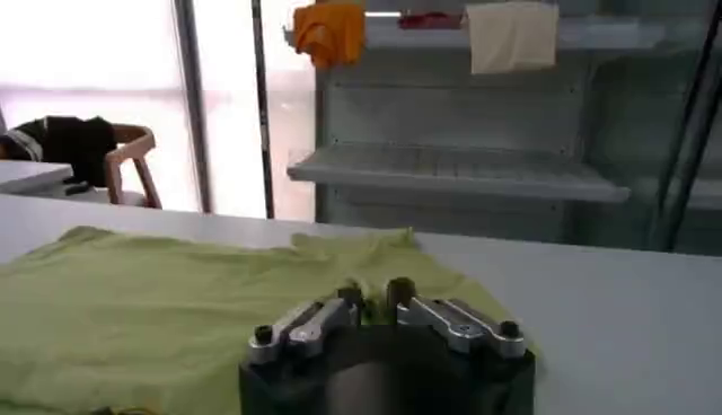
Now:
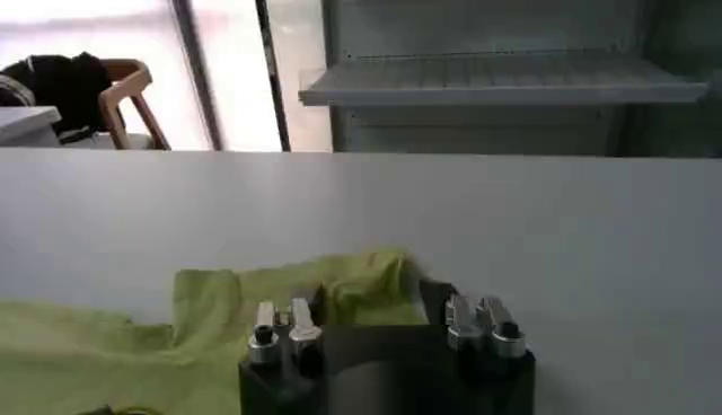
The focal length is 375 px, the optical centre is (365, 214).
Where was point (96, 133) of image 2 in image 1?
[93, 188]
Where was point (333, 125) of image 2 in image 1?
[317, 198]
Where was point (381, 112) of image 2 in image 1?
[362, 190]
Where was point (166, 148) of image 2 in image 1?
[158, 206]
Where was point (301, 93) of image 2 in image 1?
[290, 169]
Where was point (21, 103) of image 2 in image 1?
[30, 157]
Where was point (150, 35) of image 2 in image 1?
[160, 106]
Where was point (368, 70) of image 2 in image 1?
[351, 154]
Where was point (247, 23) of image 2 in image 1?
[249, 104]
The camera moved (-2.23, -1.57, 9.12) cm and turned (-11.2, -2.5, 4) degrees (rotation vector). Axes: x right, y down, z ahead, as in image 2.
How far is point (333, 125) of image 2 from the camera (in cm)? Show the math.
Same point in image 1: (317, 198)
Lens distortion: small
Without the rotation = (317, 198) rotated by (11.2, 2.5, -4) degrees = (329, 126)
Shift in x = 329 − 333 = -4 px, too small to triangulate
Estimated depth ≈ 136.0 cm
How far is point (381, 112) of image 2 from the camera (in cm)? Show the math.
Same point in image 1: (362, 190)
Lens distortion: small
Without the rotation = (362, 190) rotated by (11.2, 2.5, -4) degrees = (374, 114)
Shift in x = 374 − 381 = -7 px, too small to triangulate
Estimated depth ≈ 129.2 cm
